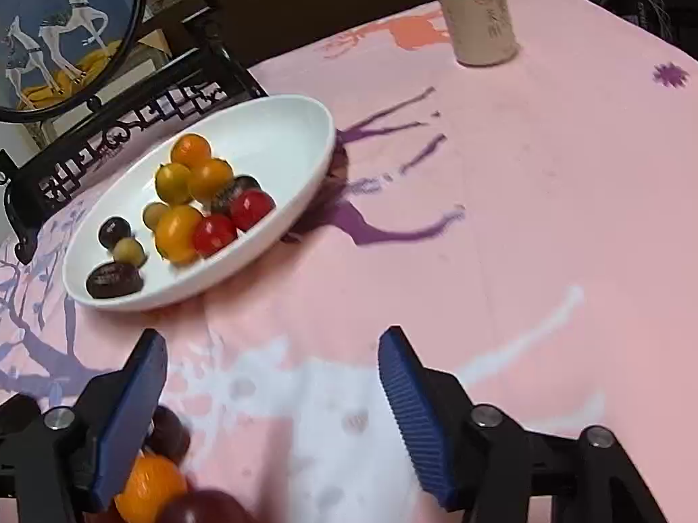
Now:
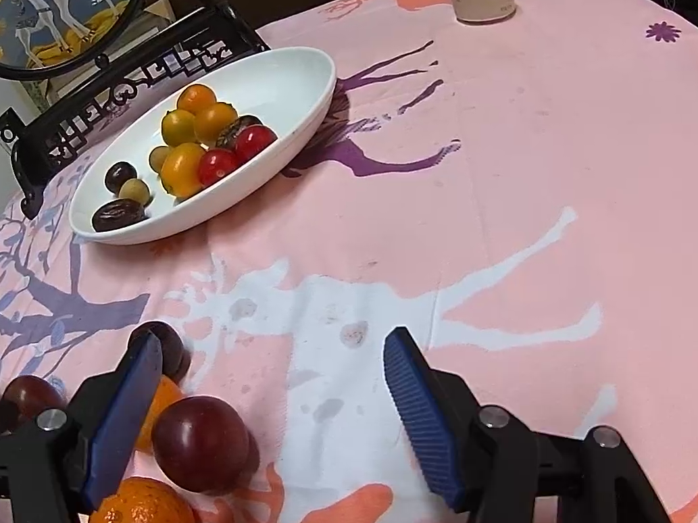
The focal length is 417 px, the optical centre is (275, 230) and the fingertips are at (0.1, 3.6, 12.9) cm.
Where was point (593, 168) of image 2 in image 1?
[601, 237]
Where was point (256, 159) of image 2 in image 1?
[253, 231]
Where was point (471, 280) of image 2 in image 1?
[475, 366]
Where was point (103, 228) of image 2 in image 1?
[98, 294]
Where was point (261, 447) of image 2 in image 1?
out of view
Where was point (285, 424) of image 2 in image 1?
[287, 510]
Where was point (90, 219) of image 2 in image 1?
[84, 282]
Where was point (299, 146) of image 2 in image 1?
[298, 211]
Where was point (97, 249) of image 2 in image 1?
[92, 310]
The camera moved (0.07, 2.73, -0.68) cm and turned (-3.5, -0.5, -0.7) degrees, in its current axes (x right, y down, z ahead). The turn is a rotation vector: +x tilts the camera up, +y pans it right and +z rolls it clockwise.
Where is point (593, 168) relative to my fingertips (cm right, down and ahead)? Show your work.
In image 1: (601, 237)
Lens distortion: too large to triangulate
Depth ≈ 16.4 cm
Right of the camera ≈ 16.1 cm
Down from the camera ≈ -3.1 cm
From the fingertips = (right, down, depth) - fingertips = (16.1, -3.1, 16.4) - (0.1, 3.6, 12.9) = (16.0, -6.7, 3.5) cm
Is that point where the fingertips would close? no
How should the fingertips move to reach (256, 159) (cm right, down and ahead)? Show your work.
In image 1: (253, 231)
Lens distortion: small
Corrected for the turn = (253, 231) rotated by (3.5, 0.5, 0.7) degrees = (257, 205)
Disparity in y = 205 - 159 = 46 px
Pixels from centre = 205 - 230 = -25 px
Depth = (focal length × move down - pixels from centre × move ahead) / disparity = (417 × 2.73 - (-25) × (-0.68)) / 46 = (1138.41 - 17) / 46 = 1121.41 / 46 = 24.4 cm
Right of the camera = (x - centre x) × depth / focal length = (256 - 275) × 24.4 / 417 = -1.1 cm
Down from the camera = (y - centre y) × depth / focal length = (159 - 230) × 24.4 / 417 = -4.2 cm
From the fingertips = (right, down, depth) - fingertips = (-1.1, -4.2, 24.4) - (0.1, 3.6, 12.9) = (-1.2, -7.8, 11.5) cm
Is that point where the fingertips would close? no
